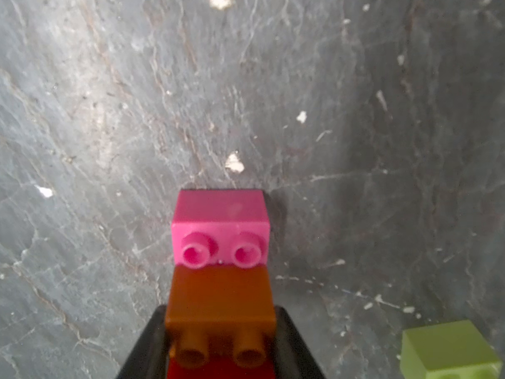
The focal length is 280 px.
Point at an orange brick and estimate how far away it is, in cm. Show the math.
Pixel: (219, 315)
Opposite edges: (165, 316), (275, 316)
Size in the image = 275 − 165 = 110 px
Real size ≈ 3.1 cm
Distance = focal length × real size ÷ size in the image = 280 × 3.1 ÷ 110 = 7.9 cm
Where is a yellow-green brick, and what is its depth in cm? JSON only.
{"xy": [452, 365], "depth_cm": 12.5}
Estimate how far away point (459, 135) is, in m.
0.097
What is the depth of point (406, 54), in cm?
8.6
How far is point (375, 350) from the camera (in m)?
0.149
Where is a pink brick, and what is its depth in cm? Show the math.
Pixel: (221, 224)
Opposite edges: (171, 229), (269, 227)
Size in the image = √((269 − 171)² + (229 − 227)²) = 98 px
Real size ≈ 3.1 cm
Distance = focal length × real size ÷ size in the image = 280 × 3.1 ÷ 98 = 8.9 cm
